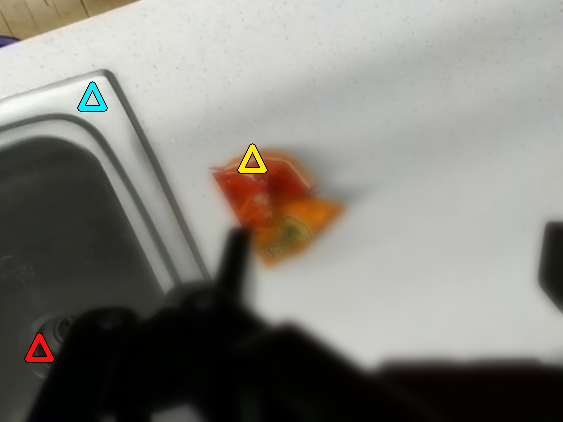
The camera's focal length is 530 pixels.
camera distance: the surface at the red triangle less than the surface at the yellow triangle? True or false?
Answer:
False
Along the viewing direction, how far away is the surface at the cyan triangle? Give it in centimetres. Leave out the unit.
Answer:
47.6
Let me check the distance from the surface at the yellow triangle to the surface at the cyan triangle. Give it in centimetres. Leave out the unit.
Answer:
15.3
